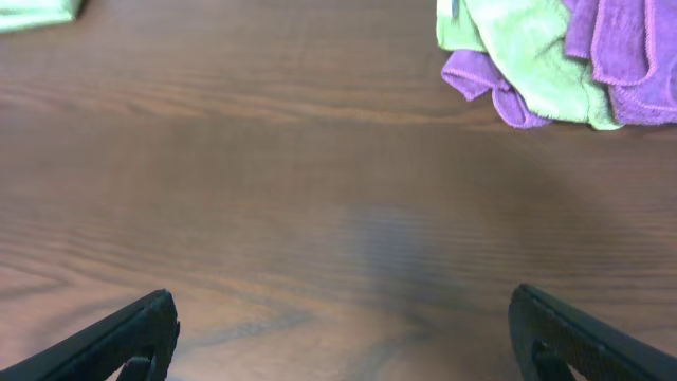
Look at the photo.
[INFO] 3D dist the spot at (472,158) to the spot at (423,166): 4.3 centimeters
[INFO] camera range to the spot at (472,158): 29.7 centimeters
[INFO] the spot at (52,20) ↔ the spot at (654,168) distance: 70.1 centimeters
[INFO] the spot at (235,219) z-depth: 28.8 centimeters
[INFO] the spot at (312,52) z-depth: 38.9 centimeters
